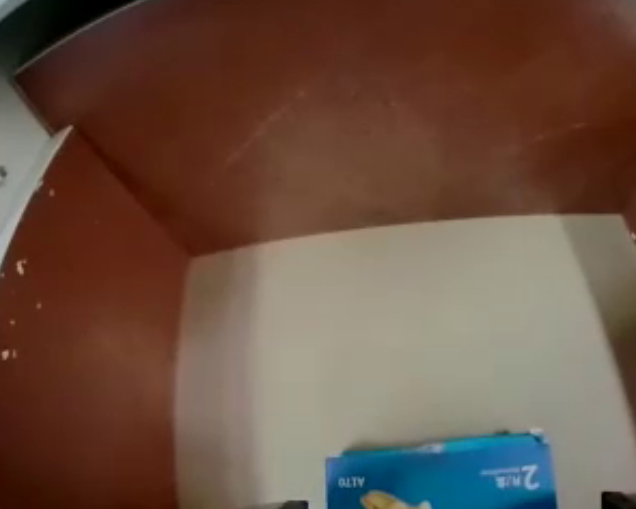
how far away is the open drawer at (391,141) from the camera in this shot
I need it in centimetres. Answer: 15.1 cm.
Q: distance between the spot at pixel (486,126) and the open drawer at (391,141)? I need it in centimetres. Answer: 4.3 cm.
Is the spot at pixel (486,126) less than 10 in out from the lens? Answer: Yes.
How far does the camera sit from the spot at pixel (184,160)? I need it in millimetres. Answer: 166 mm.
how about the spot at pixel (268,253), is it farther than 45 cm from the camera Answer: No.
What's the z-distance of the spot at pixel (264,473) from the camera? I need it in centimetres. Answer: 14.8 cm.
